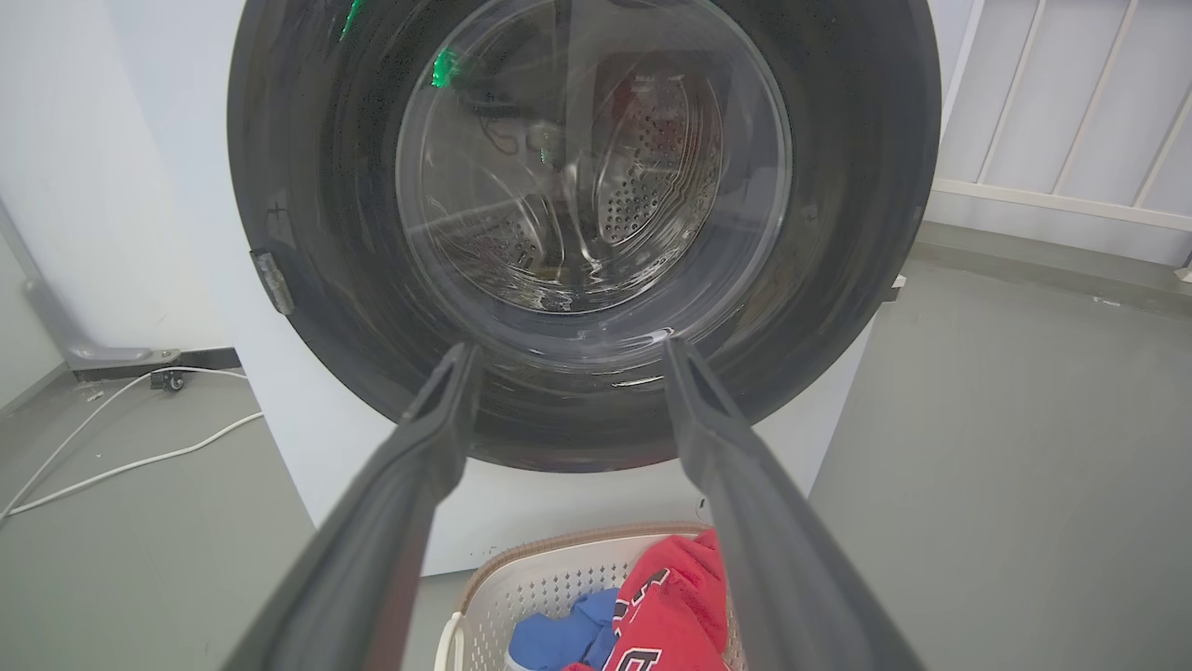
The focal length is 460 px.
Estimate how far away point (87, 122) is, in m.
0.73
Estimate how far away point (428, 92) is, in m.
0.32
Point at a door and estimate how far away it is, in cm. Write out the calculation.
Pixel: (318, 186)
Endpoints: (247, 236), (914, 236)
Span in the image = 914 - 247 = 667 px
Physical span ≈ 48.7 cm
Depth = focal length · physical span / span in the image = 460 · 48.7 / 667 = 33.6 cm
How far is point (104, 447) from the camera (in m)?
0.79
